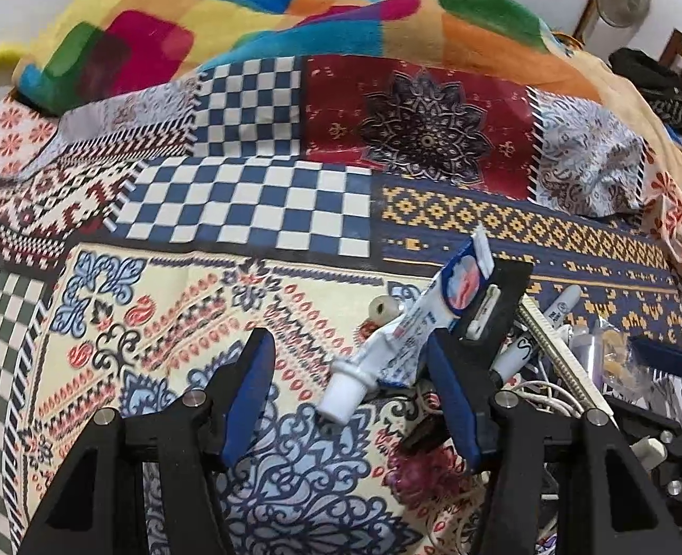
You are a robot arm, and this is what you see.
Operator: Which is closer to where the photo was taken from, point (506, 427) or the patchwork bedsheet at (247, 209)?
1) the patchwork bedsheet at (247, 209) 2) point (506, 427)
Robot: 2
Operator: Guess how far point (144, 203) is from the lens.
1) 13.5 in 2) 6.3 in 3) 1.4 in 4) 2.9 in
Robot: 2
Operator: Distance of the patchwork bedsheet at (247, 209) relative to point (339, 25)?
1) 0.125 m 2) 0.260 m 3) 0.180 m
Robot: 3
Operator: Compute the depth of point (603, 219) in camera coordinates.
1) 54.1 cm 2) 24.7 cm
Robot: 2
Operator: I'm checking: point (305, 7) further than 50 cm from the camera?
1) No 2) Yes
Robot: 1
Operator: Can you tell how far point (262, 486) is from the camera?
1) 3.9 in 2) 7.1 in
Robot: 1
